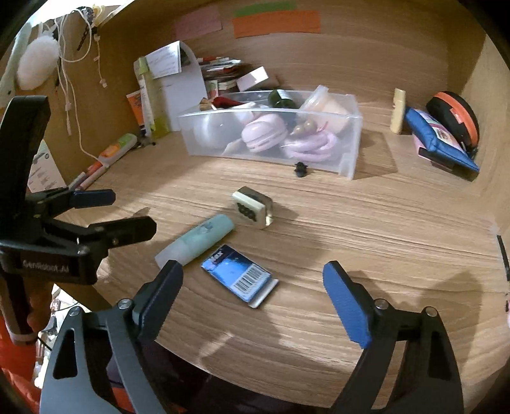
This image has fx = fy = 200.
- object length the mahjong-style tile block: 4cm.
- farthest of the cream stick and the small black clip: The cream stick.
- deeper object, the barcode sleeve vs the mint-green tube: The mint-green tube.
